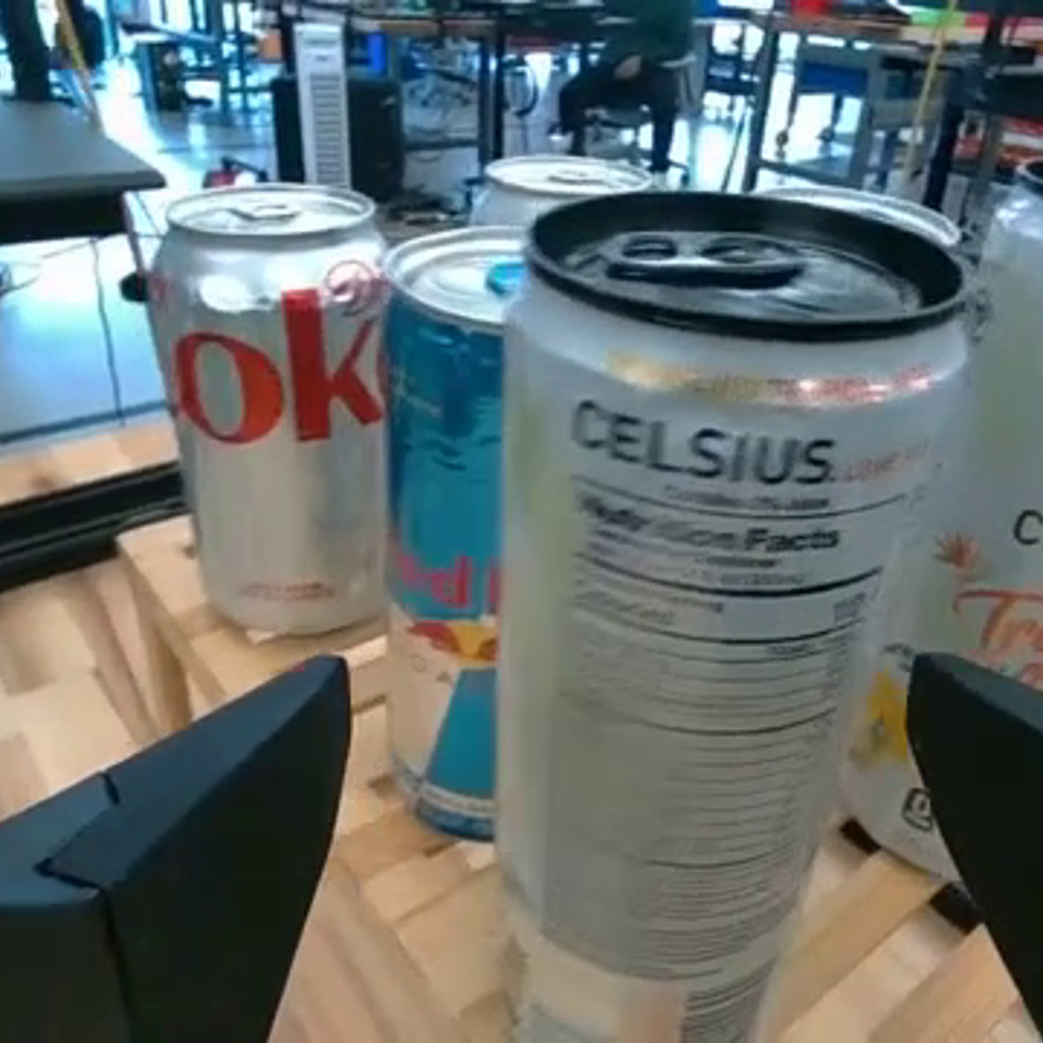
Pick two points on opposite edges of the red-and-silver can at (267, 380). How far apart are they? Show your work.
Physical size ≈ 12.9 cm
Opposite edges: (267, 186), (267, 633)
Size in the image = 633 - 186 = 447 px
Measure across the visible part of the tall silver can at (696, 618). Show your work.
Physical size ≈ 5.0 cm
Opposite edges: (499, 614), (870, 622)
Size in the image = sqrt((870 - 499)^2 + (622 - 614)^2) = 371 px
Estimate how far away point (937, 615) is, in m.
0.197
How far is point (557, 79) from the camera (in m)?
4.340
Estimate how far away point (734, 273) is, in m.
0.112
